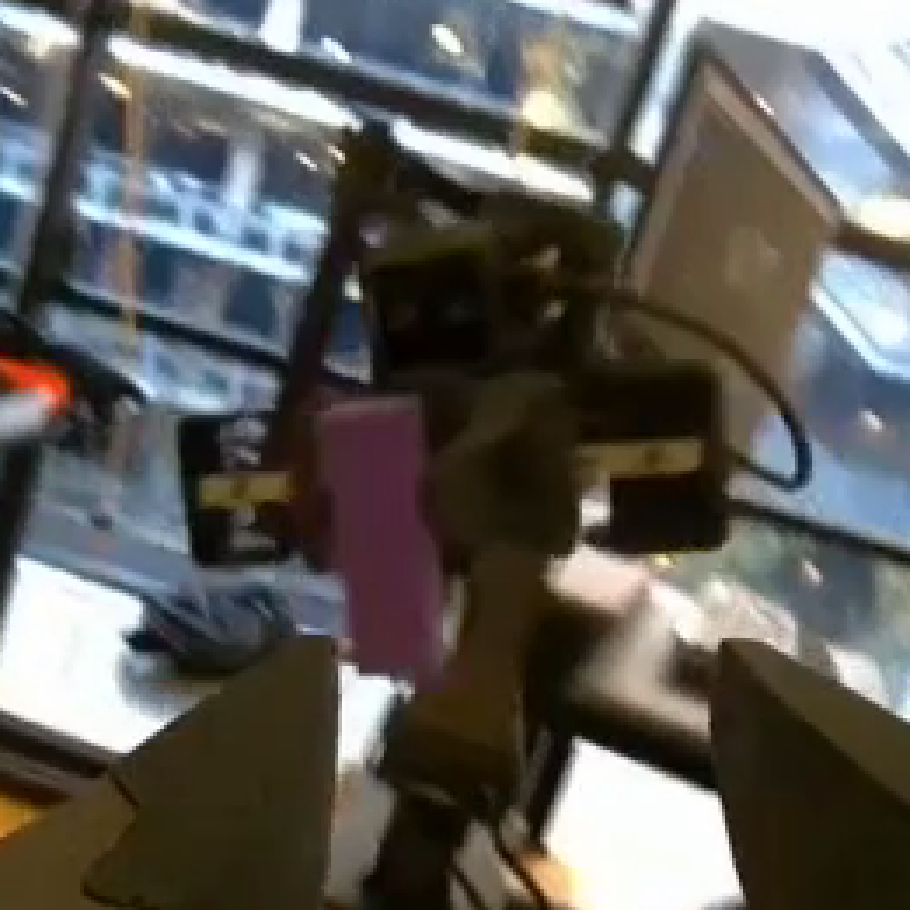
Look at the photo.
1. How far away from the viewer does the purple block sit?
0.307 meters.
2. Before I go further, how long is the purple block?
0.080 meters.
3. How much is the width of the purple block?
0.027 meters.
